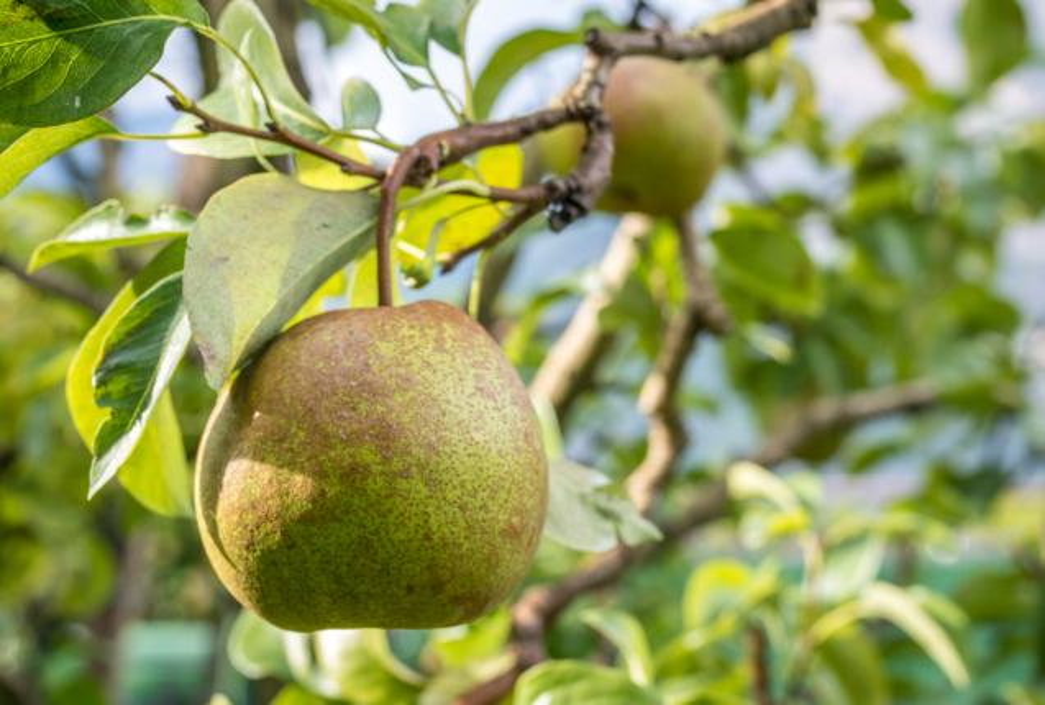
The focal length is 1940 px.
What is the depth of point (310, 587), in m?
0.421
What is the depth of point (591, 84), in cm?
51.0
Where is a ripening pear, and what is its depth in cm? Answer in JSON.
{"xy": [373, 473], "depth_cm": 41.6}
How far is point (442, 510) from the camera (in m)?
0.421
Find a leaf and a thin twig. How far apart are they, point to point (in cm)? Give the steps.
Leaf: pixel (161, 430), depth ≈ 48.5 cm
Thin twig: pixel (274, 138), depth ≈ 45.7 cm
Gap across the image ≈ 7.7 cm
Depth gap = 48.5 - 45.7 = 2.8 cm
Total distance = √(gap across the image² + depth gap²) = √(7.7² + 2.8²) = 8.2 cm
